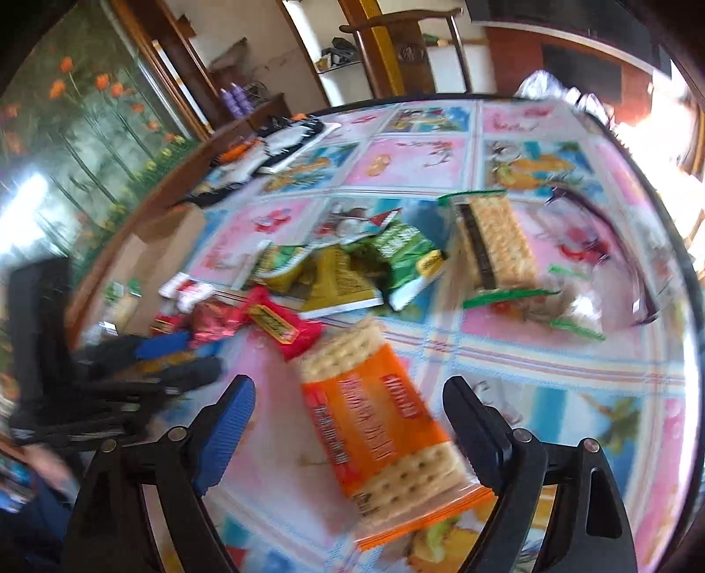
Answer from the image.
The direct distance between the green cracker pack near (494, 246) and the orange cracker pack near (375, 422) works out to 12.5 cm.
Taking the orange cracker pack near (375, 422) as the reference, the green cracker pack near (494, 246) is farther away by 3.3 cm.
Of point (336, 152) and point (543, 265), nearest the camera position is point (543, 265).
